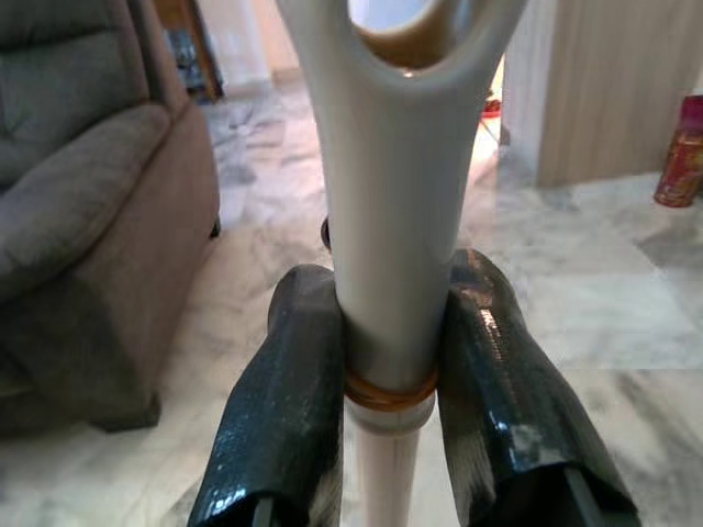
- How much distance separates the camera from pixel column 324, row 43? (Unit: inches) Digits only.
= 3.0
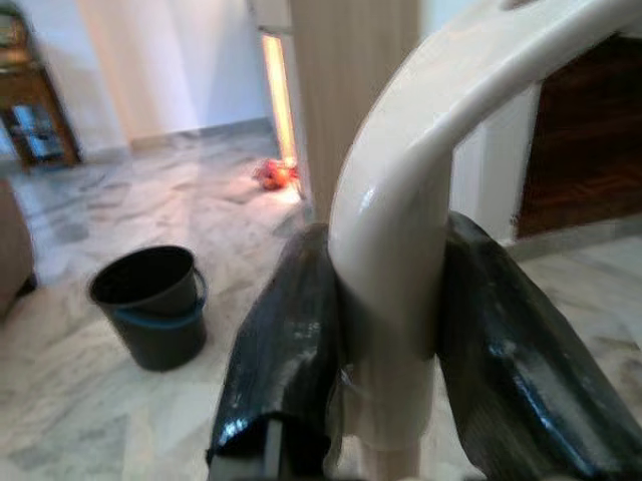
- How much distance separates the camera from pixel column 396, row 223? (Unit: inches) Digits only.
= 2.4
